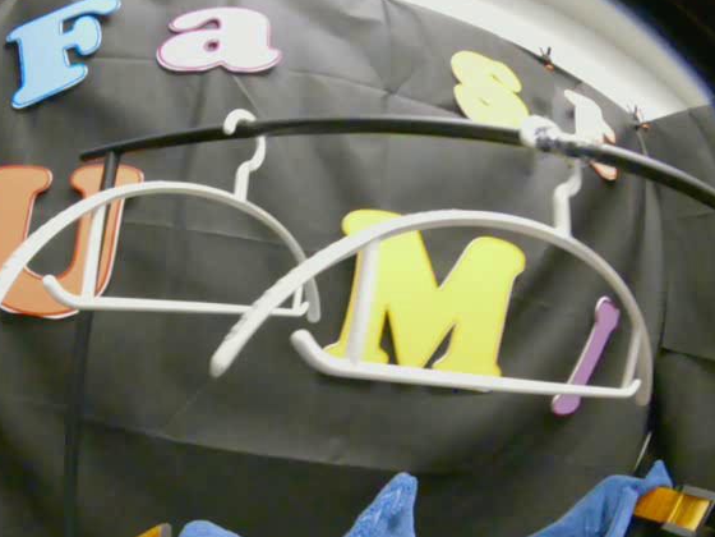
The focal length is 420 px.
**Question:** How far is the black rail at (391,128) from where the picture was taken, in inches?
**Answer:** Approx. 10.6 inches.

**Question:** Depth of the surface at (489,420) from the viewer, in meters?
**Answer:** Approx. 0.667 meters.

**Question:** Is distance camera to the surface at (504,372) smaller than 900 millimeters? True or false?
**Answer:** True.

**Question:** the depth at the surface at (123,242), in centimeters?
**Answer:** Approx. 54.2 centimeters.

